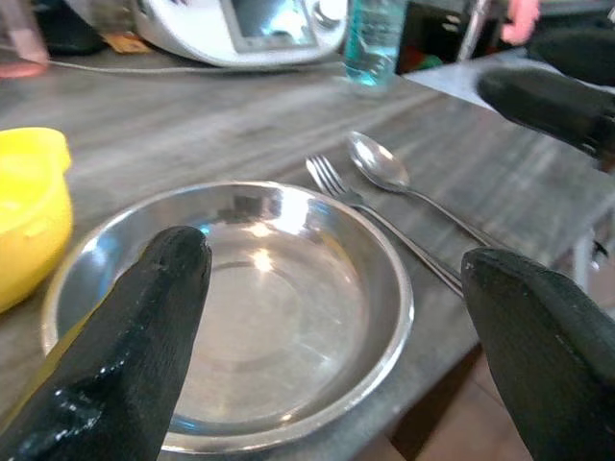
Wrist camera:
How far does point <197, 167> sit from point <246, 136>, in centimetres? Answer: 7.0 cm.
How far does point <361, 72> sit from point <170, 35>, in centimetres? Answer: 24.9 cm.
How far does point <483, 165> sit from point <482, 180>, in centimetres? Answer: 3.0 cm.
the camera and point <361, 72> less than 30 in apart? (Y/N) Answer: Y.
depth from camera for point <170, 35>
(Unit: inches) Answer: 18.6 in.
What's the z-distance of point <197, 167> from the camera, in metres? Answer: 0.310 m.
